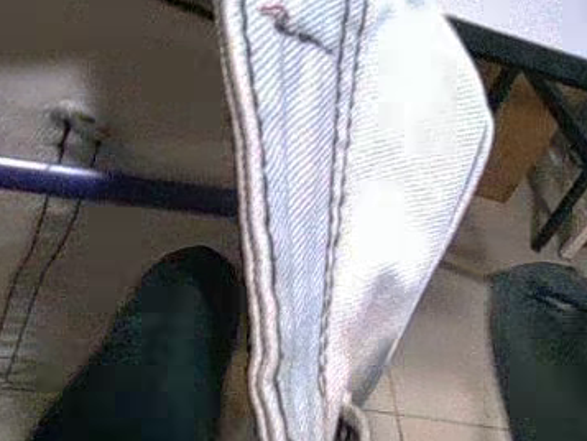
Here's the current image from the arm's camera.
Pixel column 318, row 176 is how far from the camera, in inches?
3.6 inches

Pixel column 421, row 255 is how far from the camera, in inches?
5.1 inches

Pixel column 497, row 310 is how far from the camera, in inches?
4.2 inches

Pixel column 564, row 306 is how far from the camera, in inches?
3.5 inches

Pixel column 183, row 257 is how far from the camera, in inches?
4.2 inches

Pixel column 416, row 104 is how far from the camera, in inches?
4.6 inches

